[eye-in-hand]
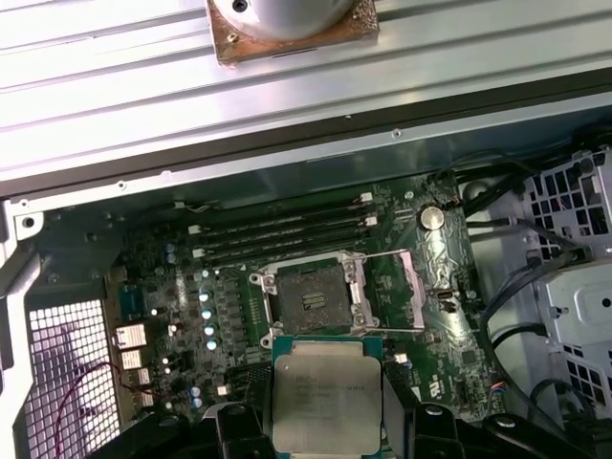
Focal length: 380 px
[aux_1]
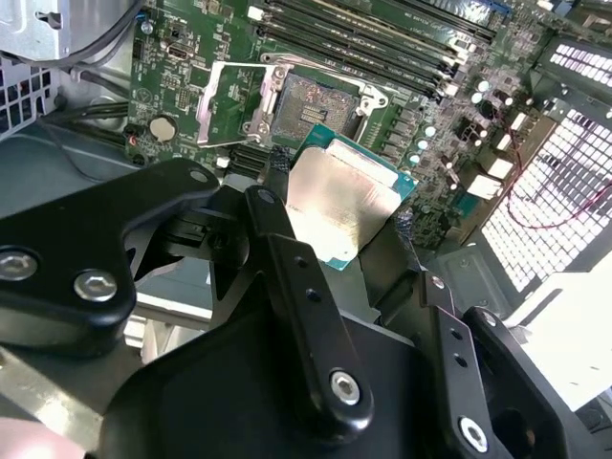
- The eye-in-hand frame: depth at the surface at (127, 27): 37.1 cm
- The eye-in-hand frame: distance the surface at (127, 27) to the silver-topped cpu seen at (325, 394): 39.2 cm
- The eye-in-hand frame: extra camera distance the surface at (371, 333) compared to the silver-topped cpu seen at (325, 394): 17.2 cm
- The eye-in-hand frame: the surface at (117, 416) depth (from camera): 28.7 cm
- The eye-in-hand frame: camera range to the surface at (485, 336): 31.2 cm
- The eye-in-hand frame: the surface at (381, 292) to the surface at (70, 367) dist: 23.8 cm
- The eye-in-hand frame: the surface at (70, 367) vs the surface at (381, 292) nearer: The surface at (70, 367)
